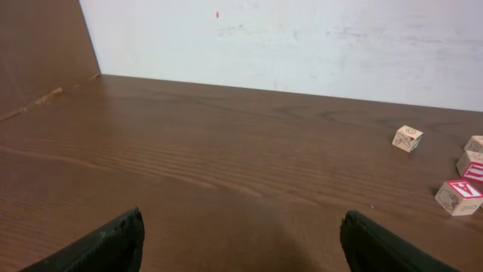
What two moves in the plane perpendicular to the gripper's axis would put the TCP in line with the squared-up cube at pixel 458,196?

25.3 centimeters to the right, then 11.6 centimeters down

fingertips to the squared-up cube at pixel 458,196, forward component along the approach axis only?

15.4 centimeters

